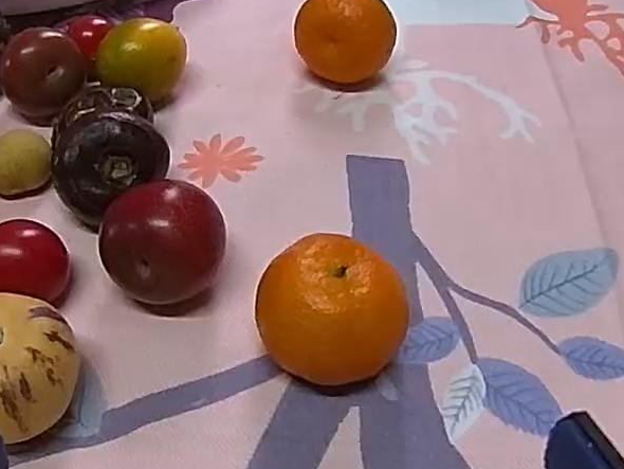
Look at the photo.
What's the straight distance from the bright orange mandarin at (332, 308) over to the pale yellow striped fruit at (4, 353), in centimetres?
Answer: Around 9.0 cm
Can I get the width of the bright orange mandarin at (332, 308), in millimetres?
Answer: Around 44 mm
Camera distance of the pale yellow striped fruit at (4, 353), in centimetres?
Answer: Around 16.3 cm
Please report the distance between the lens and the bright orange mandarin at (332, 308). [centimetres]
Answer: Around 17.4 cm
